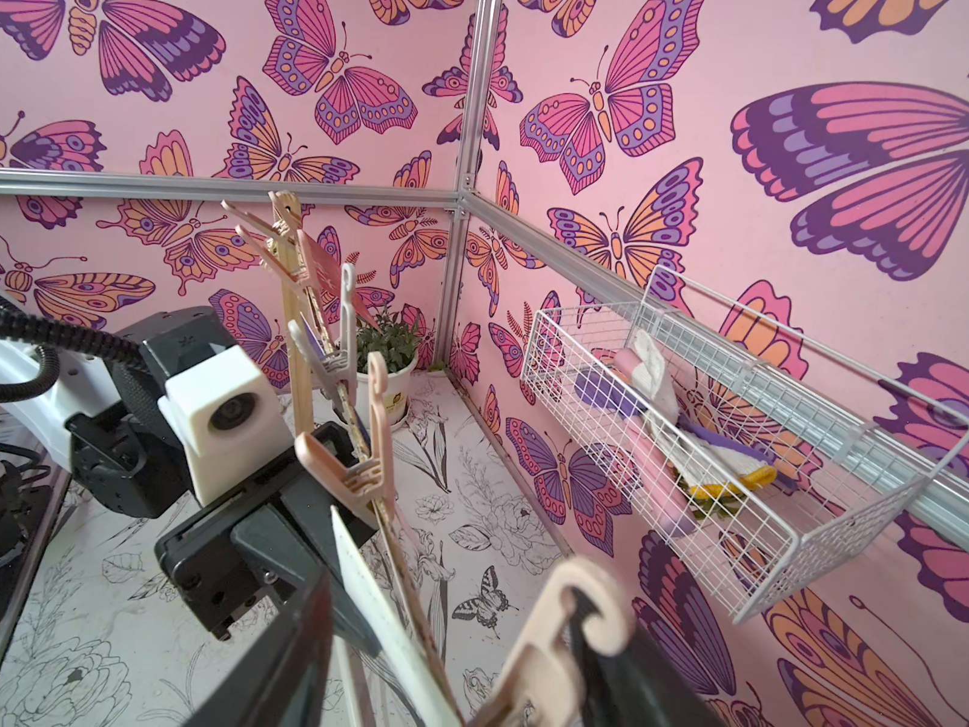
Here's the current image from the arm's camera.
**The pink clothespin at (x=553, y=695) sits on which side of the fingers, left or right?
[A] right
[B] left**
A

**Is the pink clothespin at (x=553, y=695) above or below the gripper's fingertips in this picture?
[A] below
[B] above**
A

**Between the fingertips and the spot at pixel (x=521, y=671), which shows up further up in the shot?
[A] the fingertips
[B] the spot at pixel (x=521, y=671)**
A

